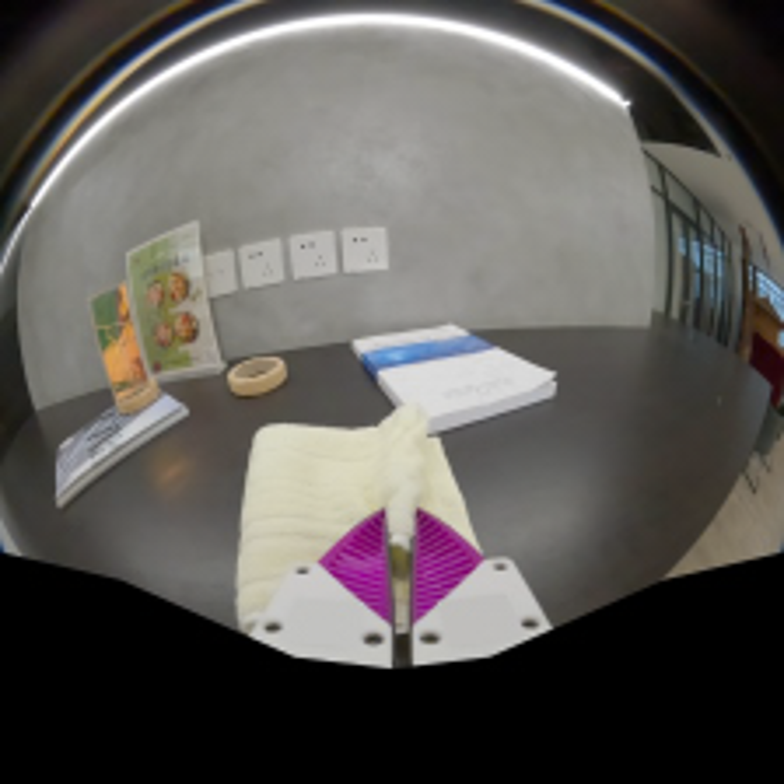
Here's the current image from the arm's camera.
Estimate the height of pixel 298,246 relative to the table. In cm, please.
Its height is 21.4 centimetres.
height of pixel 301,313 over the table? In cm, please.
Its height is 7.7 centimetres.
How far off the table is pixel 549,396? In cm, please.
Its height is 0.0 centimetres.
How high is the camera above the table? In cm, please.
It's 19.5 centimetres up.
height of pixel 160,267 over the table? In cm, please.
Its height is 24.3 centimetres.
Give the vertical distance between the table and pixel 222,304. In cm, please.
It's 12.7 centimetres up.
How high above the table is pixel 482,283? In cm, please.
It's 10.8 centimetres up.
